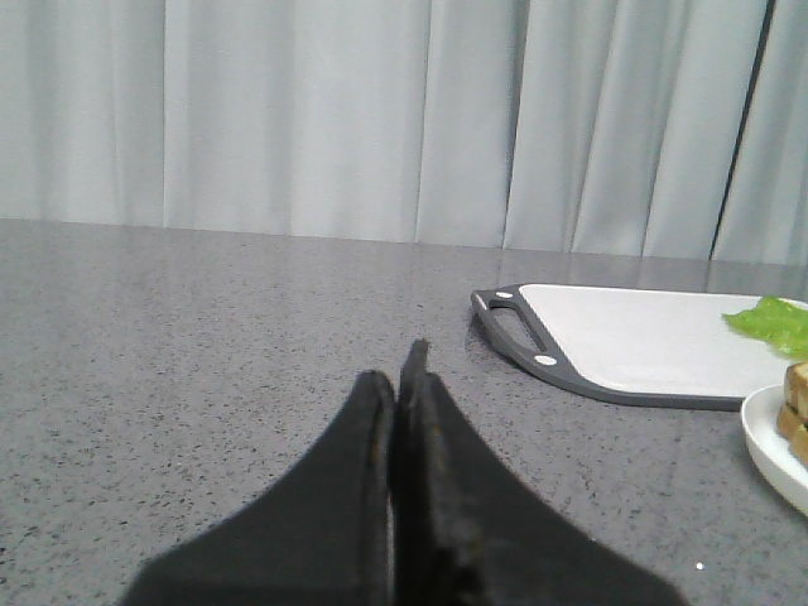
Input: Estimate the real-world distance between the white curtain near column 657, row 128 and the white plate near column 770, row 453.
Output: Approx. 53.3 centimeters.
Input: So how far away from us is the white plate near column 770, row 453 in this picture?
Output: Approx. 34.4 centimeters.
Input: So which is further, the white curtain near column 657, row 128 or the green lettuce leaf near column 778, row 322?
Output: The white curtain.
